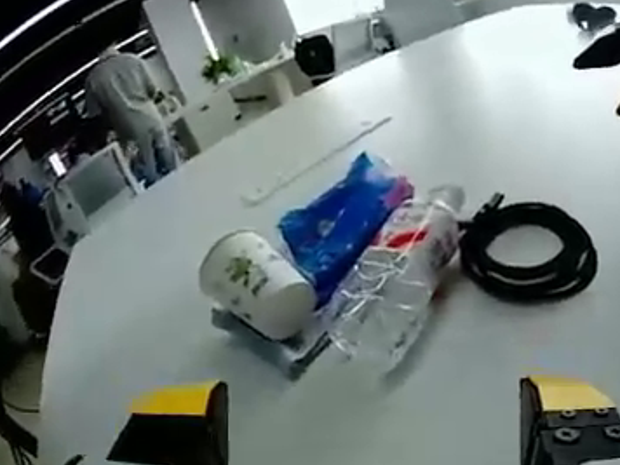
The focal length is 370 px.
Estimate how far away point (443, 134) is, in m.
0.518
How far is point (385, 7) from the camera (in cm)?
295.4
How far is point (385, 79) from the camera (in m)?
0.931
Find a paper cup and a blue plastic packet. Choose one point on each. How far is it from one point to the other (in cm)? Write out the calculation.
Paper cup: pixel (248, 277), depth: about 26.7 cm
Blue plastic packet: pixel (324, 234), depth: about 34.8 cm
Offset across the image: about 5.9 cm
Depth offset = 34.8 - 26.7 = 8.1 cm
Straight-line distance = sqrt(offset across the image^2 + depth offset^2) = sqrt(5.9^2 + 8.1^2) = 10.0 cm
